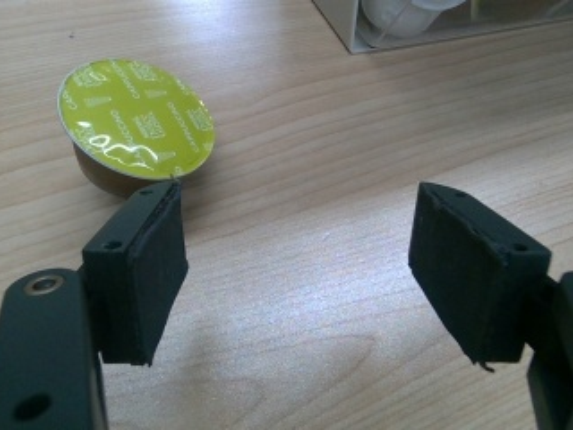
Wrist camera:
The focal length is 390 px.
> Please report the distance between the lens and the round lime-green foil-topped capsule. Answer in mm. Format: JSON
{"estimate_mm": 134}
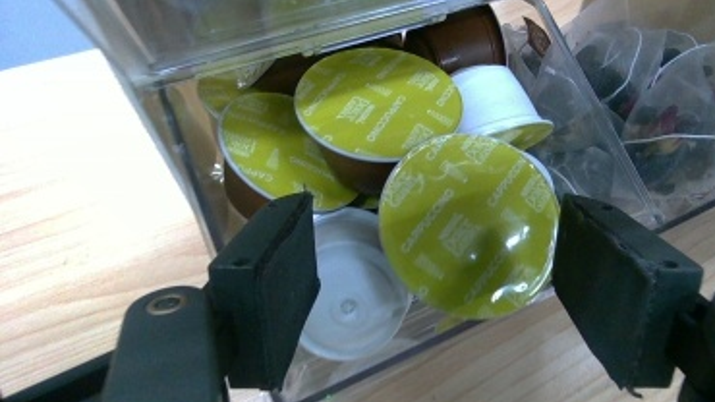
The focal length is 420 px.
> Please report the distance between the lens and the round lime-green foil-topped capsule located at 468,211. Answer in mm. Format: JSON
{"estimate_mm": 116}
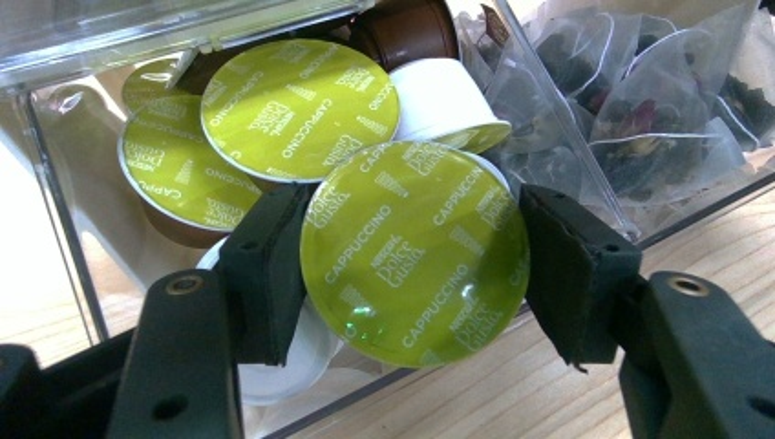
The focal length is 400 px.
> Please report the distance between the lens and the round lime-green foil-topped capsule located at 415,251. Answer in mm. Format: JSON
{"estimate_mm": 81}
